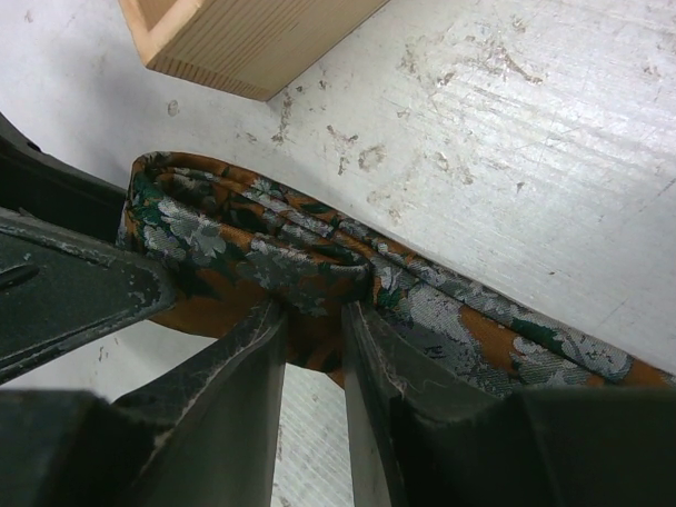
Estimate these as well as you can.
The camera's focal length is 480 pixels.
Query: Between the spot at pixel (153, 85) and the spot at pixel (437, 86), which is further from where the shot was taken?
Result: the spot at pixel (153, 85)
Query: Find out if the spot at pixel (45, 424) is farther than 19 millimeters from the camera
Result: yes
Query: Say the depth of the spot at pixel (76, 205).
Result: 182 millimeters
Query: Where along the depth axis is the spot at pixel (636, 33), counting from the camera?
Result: 117 millimeters
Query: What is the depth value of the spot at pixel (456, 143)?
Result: 142 millimeters
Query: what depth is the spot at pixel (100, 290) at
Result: 126 millimeters
